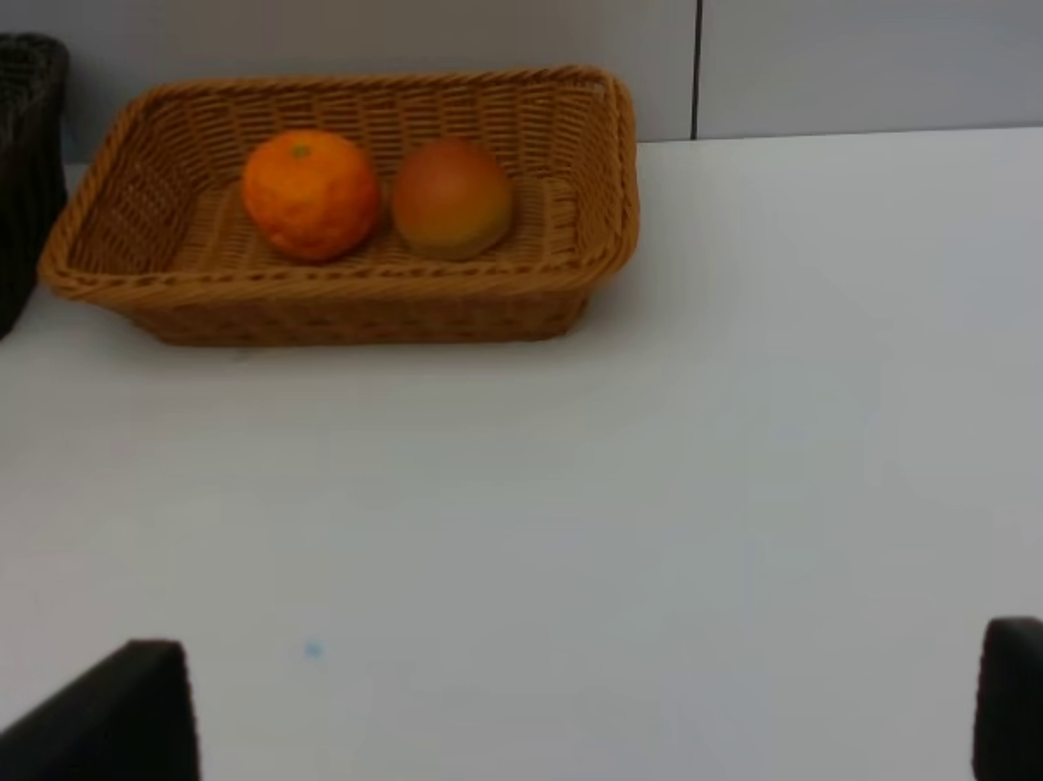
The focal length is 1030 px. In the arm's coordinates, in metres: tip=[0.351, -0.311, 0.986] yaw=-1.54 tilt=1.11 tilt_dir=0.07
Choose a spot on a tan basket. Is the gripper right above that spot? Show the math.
Tan basket: at (345, 312)
Where the gripper would land: below the image
Error right in the image ≈ -0.126 m
Error up in the image ≈ 0.335 m
Image right, in the arm's axes = (cos(yaw), sin(yaw)) = (cos(-1.54), sin(-1.54)) = (0.031, -1.000)
Image up, in the arm's axes = (-sin(yaw), cos(yaw)) = (1.000, 0.031)
Move = error right × image right + error up × image up = -0.126 × (0.031, -1.000) + 0.335 × (1.000, 0.031) = (0.331, 0.136) m
Goal = tip + move = (0.351, -0.311) + (0.331, 0.136) = (0.682, -0.175) m
Distance to move = √(0.331² + 0.136²) = 0.358 m
Lined up (within 0.02 m)? 0.358 ≥ 0.02, so no
